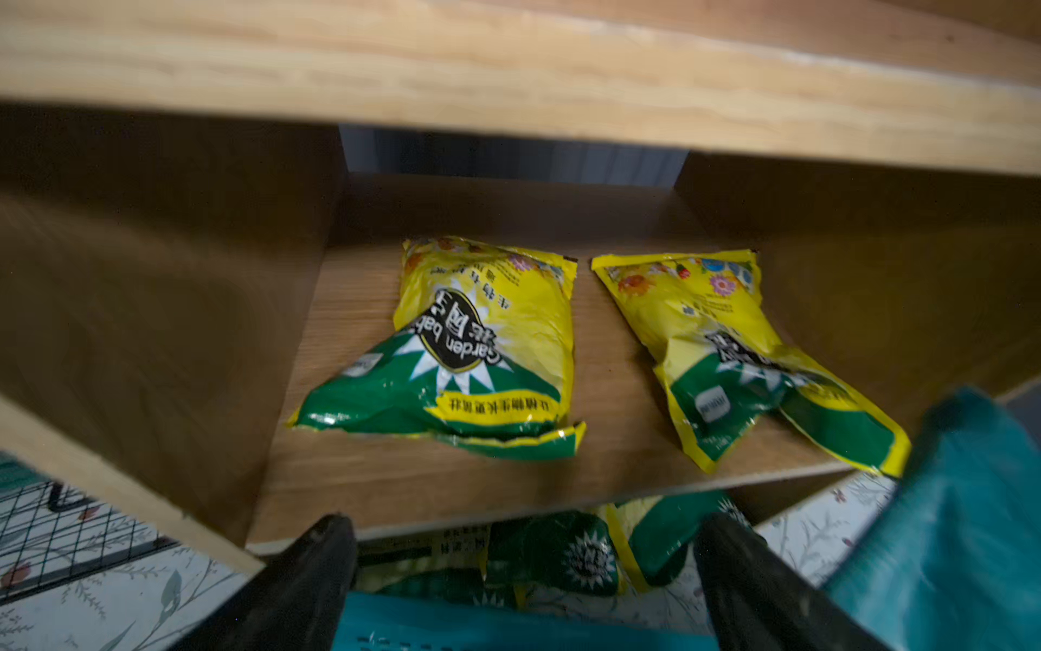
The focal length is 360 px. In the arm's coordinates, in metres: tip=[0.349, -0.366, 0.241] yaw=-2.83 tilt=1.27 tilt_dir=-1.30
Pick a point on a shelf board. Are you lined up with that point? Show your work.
Shelf board: at (406, 486)
Spot straight below the gripper: (490, 620)
Error right in the image ≈ -0.041 m
Error up in the image ≈ 0.032 m
Image right, in the arm's axes = (cos(yaw), sin(yaw)) = (cos(-2.83), sin(-2.83)) = (-0.952, -0.307)
Image up, in the arm's axes = (-sin(yaw), cos(yaw)) = (0.307, -0.952)
Move = error right × image right + error up × image up = -0.041 × (-0.952, -0.307) + 0.032 × (0.307, -0.952) = (0.049, -0.018) m
Target = tip + move = (0.349, -0.366) + (0.049, -0.018) = (0.398, -0.384) m
Length of the move = √(0.049² + (-0.018)²) = 0.052 m
Lined up (within 0.02 m)? 0.052 ≥ 0.02, so no
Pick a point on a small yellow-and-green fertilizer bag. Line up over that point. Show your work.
Small yellow-and-green fertilizer bag: at (688, 299)
Spot straight below the gripper: (490, 620)
Error right in the image ≈ 0.100 m
Error up in the image ≈ 0.123 m
Image right, in the arm's axes = (cos(yaw), sin(yaw)) = (cos(-2.83), sin(-2.83)) = (-0.952, -0.307)
Image up, in the arm's axes = (-sin(yaw), cos(yaw)) = (0.307, -0.952)
Move = error right × image right + error up × image up = 0.100 × (-0.952, -0.307) + 0.123 × (0.307, -0.952) = (-0.057, -0.148) m
Target = tip + move = (0.349, -0.366) + (-0.057, -0.148) = (0.292, -0.514) m
Length of the move = √((-0.057)² + (-0.148)²) = 0.159 m
Already lined up (within 0.02 m)? 0.159 ≥ 0.02, so no
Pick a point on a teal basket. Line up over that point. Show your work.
Teal basket: at (381, 622)
Spot straight below the gripper: (490, 620)
Error right in the image ≈ -0.052 m
Error up in the image ≈ -0.002 m
Image right, in the arm's axes = (cos(yaw), sin(yaw)) = (cos(-2.83), sin(-2.83)) = (-0.952, -0.307)
Image up, in the arm's axes = (-sin(yaw), cos(yaw)) = (0.307, -0.952)
Move = error right × image right + error up × image up = -0.052 × (-0.952, -0.307) + (-0.002) × (0.307, -0.952) = (0.049, 0.018) m
Target = tip + move = (0.349, -0.366) + (0.049, 0.018) = (0.398, -0.348) m
Length of the move = √(0.049² + 0.018²) = 0.052 m
Already lined up (within 0.02 m)? 0.052 ≥ 0.02, so no
